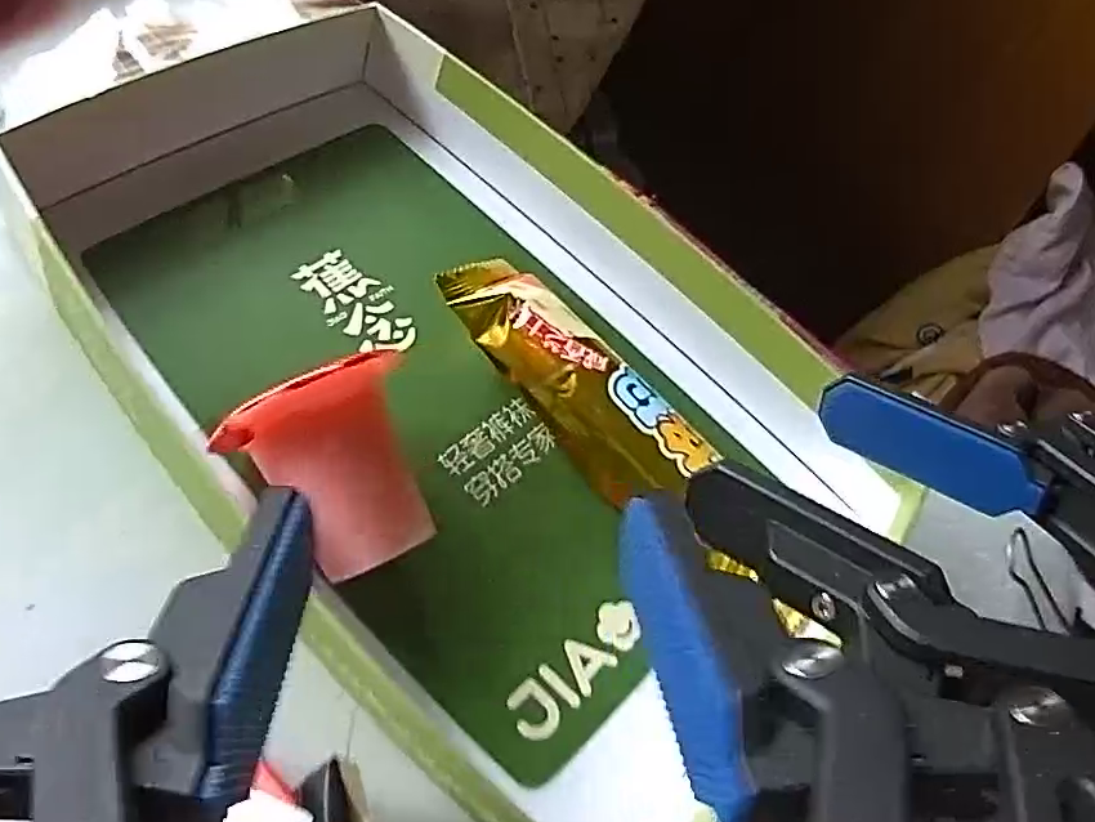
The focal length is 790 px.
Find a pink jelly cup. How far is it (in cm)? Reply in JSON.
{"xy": [321, 433], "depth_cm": 16.2}
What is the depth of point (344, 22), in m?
0.269
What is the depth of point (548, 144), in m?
0.248
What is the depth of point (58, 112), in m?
0.203
